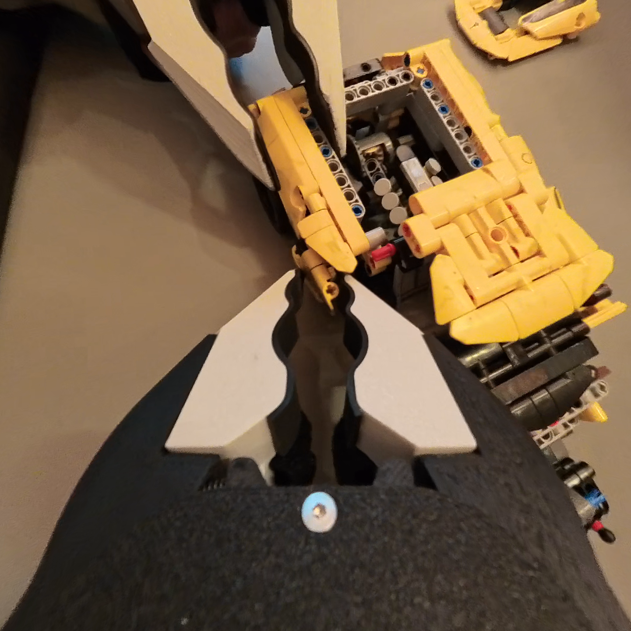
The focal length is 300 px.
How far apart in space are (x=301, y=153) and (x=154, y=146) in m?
0.118

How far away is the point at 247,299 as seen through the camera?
6.67 inches

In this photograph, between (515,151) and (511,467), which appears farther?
(515,151)

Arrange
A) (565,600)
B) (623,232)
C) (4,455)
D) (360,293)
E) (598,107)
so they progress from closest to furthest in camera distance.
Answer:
(565,600) → (360,293) → (4,455) → (623,232) → (598,107)

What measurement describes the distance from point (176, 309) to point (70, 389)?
0.211ft

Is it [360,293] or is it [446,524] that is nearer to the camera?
[446,524]

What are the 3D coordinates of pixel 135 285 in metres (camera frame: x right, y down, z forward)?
(-0.101, -0.018, 0.169)

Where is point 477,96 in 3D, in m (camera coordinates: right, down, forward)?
(0.078, -0.106, 0.138)

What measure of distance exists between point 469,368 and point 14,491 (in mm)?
215

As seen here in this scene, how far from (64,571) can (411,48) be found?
12.12 inches

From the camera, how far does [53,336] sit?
16.3 centimetres

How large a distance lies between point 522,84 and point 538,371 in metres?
0.221

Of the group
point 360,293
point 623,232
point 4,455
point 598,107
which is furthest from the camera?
point 598,107

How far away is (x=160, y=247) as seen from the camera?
0.572 feet

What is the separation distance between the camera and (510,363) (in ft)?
0.375

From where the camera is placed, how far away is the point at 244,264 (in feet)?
0.570

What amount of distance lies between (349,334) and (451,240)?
0.049 meters

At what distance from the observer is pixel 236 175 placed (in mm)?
185

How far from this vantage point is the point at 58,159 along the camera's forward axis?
18.4 centimetres

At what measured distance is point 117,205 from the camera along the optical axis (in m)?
0.179

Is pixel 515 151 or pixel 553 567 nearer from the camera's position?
pixel 553 567

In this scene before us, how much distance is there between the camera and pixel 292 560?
0.149 ft

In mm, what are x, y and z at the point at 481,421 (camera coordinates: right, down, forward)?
(39, 24, 68)
